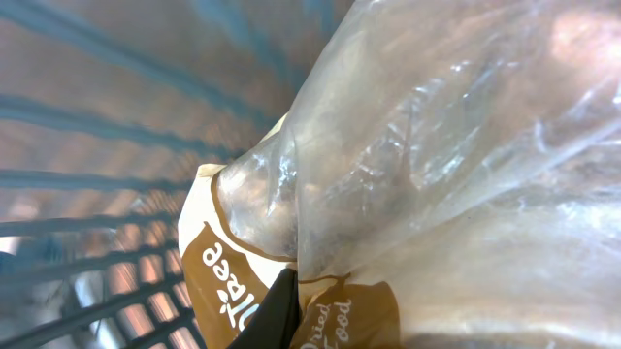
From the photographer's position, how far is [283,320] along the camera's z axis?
65mm

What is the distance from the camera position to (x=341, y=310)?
6.9 centimetres

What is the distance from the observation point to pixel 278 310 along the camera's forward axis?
68 mm

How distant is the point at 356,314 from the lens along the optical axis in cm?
6.8

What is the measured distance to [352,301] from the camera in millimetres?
76
